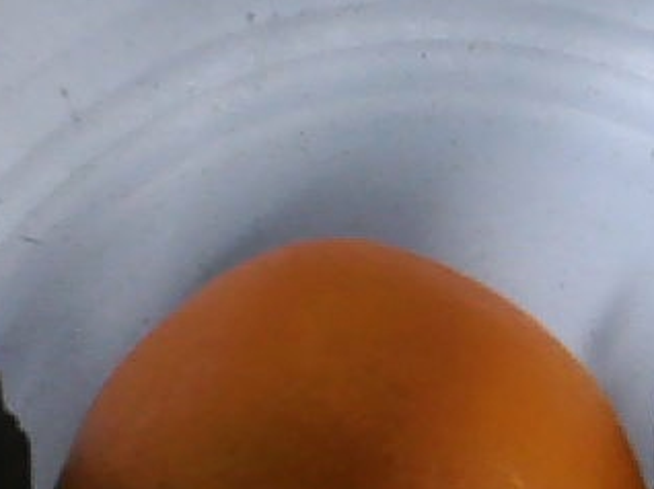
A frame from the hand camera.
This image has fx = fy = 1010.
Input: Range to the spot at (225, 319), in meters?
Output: I'd say 0.112 m.
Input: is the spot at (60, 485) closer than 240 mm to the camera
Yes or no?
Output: Yes.
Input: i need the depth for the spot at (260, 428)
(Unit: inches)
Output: 4.0 in from the camera.
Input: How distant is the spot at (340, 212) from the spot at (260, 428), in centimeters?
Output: It comes to 6.7 cm.
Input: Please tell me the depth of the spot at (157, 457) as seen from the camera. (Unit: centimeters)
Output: I'd say 10.5 cm.
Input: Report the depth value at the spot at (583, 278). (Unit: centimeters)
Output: The camera is 15.9 cm from the spot at (583, 278).
